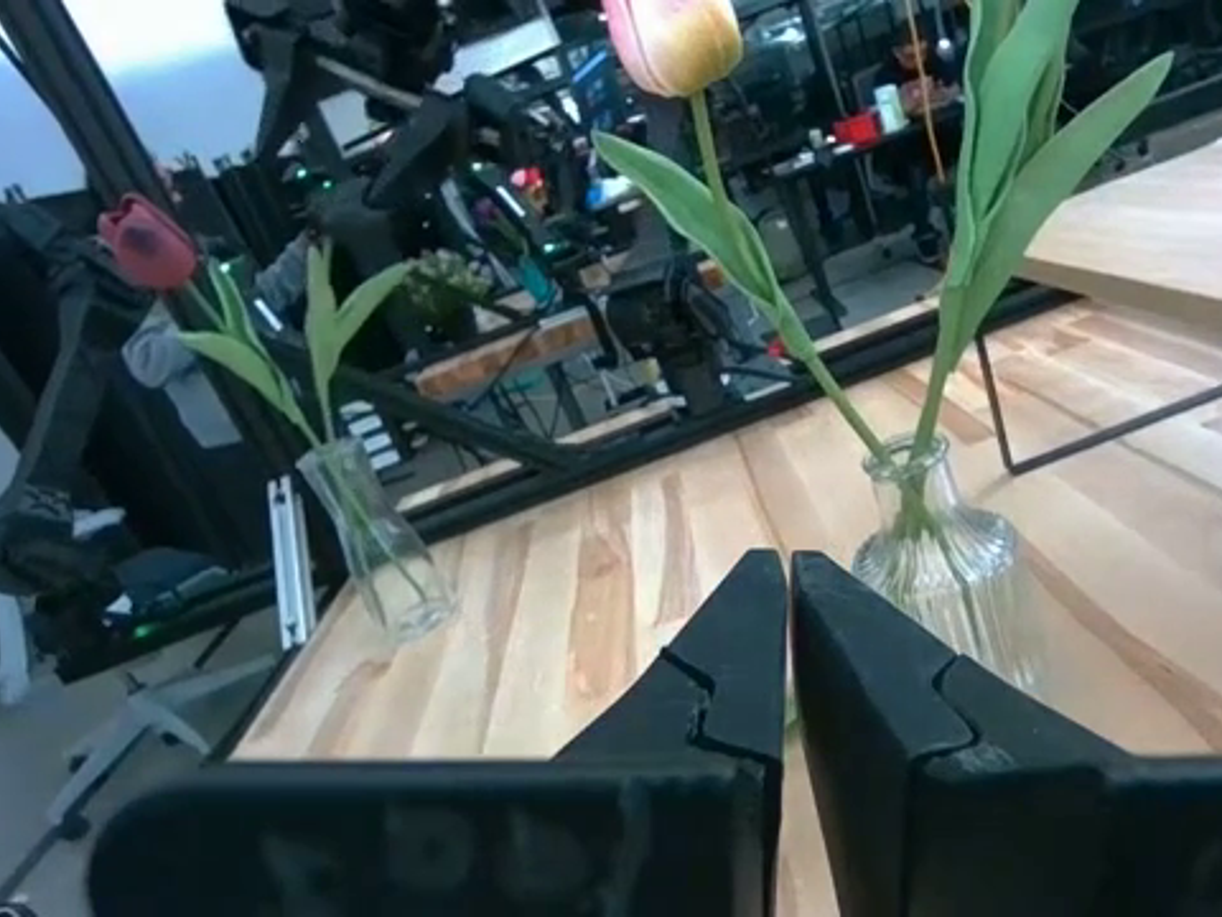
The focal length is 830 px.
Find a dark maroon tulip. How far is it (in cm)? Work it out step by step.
Position in the image: (148, 243)
Endpoints: (117, 275), (173, 219)
Span in pixels = √((173 − 117)² + (275 − 219)²) = 79 px
True span ≈ 4.0 cm
Distance from the camera = focal length × true span / span in pixels = 830 × 4.0 / 79 = 42.0 cm
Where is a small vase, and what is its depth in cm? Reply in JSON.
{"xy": [385, 561], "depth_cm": 56.8}
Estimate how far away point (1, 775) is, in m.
2.601
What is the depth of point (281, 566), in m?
0.673
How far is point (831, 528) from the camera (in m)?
0.515
